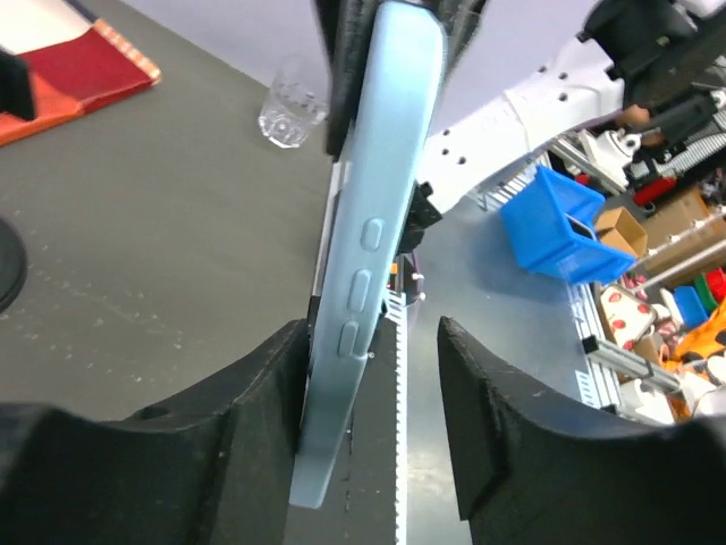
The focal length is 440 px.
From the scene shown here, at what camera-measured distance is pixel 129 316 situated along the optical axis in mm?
370

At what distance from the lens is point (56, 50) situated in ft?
1.487

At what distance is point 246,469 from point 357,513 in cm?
35.9

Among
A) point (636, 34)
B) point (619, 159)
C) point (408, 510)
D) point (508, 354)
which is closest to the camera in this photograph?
point (636, 34)

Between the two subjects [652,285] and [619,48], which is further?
[652,285]

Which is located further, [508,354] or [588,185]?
[588,185]

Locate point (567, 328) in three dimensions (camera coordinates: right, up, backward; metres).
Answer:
(0.345, -0.096, -0.766)

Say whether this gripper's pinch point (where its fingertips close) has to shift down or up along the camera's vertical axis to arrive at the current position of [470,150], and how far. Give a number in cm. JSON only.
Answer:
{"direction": "up", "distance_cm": 13.4}

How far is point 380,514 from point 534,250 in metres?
0.513

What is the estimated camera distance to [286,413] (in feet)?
0.360

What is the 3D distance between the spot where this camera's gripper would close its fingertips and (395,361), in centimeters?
36.5

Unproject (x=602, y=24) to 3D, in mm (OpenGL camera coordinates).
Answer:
(199, 212, -373)

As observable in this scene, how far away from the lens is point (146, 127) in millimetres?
478

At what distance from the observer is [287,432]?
0.366 feet

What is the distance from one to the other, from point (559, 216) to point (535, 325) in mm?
178

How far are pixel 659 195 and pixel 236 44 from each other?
456.8 centimetres

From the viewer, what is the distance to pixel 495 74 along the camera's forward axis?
67.1 centimetres

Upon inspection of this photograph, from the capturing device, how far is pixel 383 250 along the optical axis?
0.084 m

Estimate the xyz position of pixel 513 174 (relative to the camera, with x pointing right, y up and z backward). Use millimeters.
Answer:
(272, 186, -831)

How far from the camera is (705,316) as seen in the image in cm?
275.0

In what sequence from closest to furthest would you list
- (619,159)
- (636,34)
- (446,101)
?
(636,34)
(446,101)
(619,159)

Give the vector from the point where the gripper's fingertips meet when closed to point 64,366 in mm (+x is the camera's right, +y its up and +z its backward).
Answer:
(-227, -50, -176)

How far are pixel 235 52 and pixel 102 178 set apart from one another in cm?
31.2

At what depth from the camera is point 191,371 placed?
0.376 meters

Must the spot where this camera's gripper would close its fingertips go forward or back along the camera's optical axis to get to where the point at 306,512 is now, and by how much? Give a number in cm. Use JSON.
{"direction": "forward", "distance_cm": 22.1}

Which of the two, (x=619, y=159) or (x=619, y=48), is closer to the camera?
(x=619, y=48)
